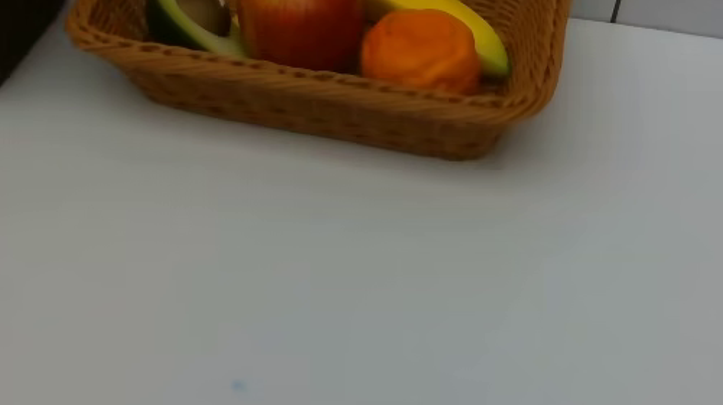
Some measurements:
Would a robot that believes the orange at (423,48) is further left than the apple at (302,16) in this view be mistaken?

yes

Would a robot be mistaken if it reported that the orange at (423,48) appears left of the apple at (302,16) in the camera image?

yes

